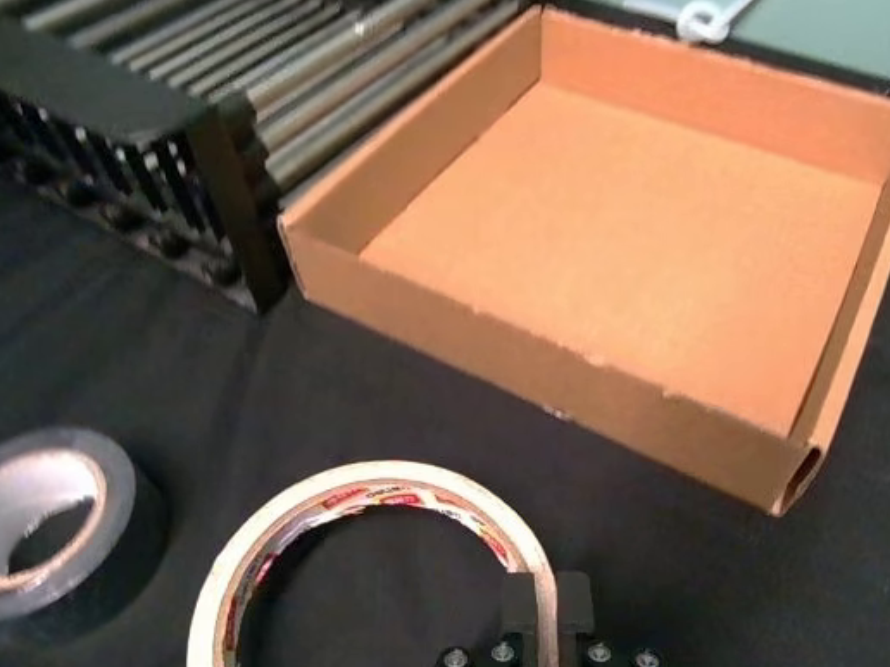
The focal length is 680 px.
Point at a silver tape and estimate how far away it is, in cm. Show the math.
Pixel: (62, 471)
Opposite edges: (65, 428), (65, 638)
Size in pixels = 638 − 428 = 210 px
Real size ≈ 6.1 cm
Distance from the camera = focal length × real size / size in pixels = 680 × 6.1 / 210 = 19.8 cm
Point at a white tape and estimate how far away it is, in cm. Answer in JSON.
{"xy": [335, 493], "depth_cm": 19.6}
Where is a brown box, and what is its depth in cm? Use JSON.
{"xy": [642, 230], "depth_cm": 29.9}
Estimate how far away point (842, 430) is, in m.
0.236
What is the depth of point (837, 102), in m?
0.306
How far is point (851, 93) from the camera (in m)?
0.302
